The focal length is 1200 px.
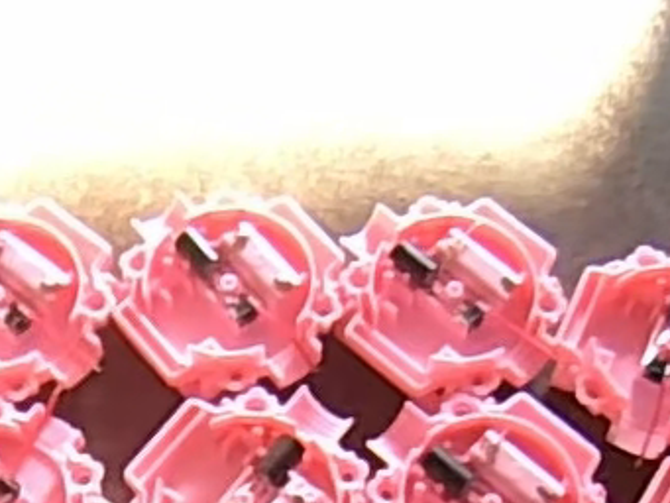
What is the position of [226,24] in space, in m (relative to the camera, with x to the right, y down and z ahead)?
(-0.030, -0.063, 0.348)

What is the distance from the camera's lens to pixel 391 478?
26.4 cm

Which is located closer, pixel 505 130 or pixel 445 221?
pixel 445 221

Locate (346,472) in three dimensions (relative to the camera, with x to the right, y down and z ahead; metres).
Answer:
(0.003, 0.050, 0.266)

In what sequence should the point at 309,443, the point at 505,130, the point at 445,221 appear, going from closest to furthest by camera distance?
the point at 309,443
the point at 445,221
the point at 505,130

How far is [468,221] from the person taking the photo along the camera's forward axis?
11.65 inches

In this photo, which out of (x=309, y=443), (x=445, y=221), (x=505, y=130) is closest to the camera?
(x=309, y=443)

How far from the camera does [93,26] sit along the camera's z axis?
0.348m

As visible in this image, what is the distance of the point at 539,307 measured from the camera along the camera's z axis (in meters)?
0.286

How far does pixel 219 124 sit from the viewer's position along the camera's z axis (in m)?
0.330

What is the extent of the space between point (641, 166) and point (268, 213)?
0.103m

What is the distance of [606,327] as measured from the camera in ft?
0.963

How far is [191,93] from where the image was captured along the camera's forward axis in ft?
1.101

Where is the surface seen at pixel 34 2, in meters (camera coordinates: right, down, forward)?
(-0.085, -0.070, 0.353)

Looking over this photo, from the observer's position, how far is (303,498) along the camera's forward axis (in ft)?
0.851

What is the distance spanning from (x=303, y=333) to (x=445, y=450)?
4.4cm

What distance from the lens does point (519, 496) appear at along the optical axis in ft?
0.854

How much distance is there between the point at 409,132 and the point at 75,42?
3.82 inches

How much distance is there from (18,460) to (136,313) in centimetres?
4.4

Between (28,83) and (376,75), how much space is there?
95 millimetres

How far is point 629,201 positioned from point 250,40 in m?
0.115
